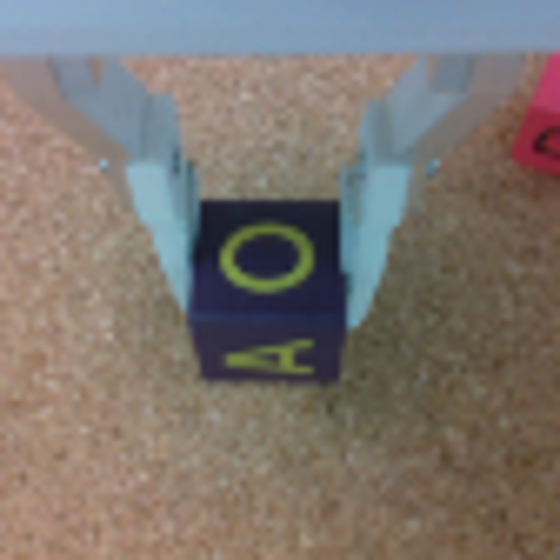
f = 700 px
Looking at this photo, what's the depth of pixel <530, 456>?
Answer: 0.230 meters
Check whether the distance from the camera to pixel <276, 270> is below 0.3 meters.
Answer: Yes
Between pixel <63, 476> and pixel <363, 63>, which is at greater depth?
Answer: Pixel <363, 63>
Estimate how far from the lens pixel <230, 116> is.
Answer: 0.294 meters
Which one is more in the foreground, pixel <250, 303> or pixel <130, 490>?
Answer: Pixel <250, 303>
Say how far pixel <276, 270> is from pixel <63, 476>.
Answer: 0.115 meters
